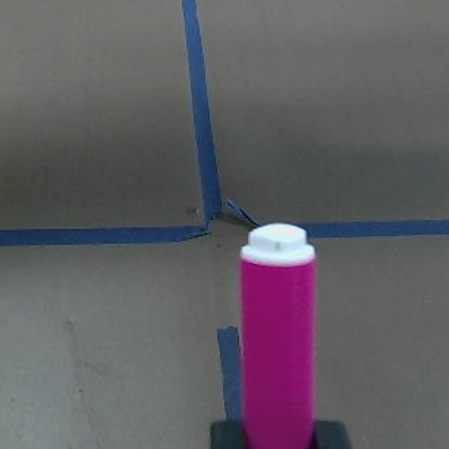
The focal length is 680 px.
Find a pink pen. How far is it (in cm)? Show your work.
Pixel: (278, 260)
Endpoints: (244, 398), (313, 398)
Size in the image = 313 - 244 = 69 px
Actual size ≈ 1.5 cm
Depth = focal length × actual size / size in the image = 680 × 1.5 / 69 = 14.8 cm
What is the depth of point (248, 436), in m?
0.146
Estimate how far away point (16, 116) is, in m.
0.395
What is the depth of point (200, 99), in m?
0.420
